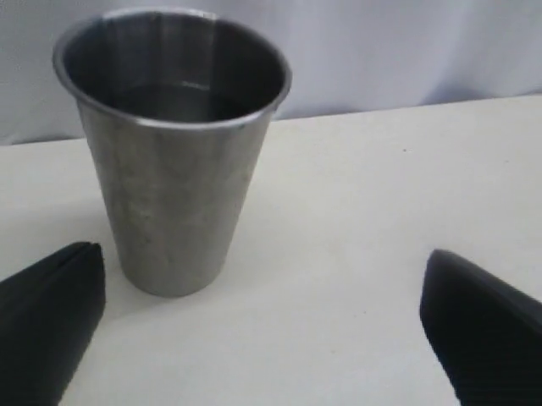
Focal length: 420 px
Looking at this photo, is point x=157, y=238 farther from the camera than point x=290, y=103?
No.
between point x=144, y=339 and point x=469, y=153 which is further from camera
point x=469, y=153
the depth at point x=457, y=222 (centimetres)? Leave out the unit.
30.1
From point x=33, y=72, how far is point x=362, y=212 (centimetres)? Leave out the unit.
23.5
Depth estimate for point x=33, y=72, please. (Unit: centimetres) Leave out the unit.
26.5
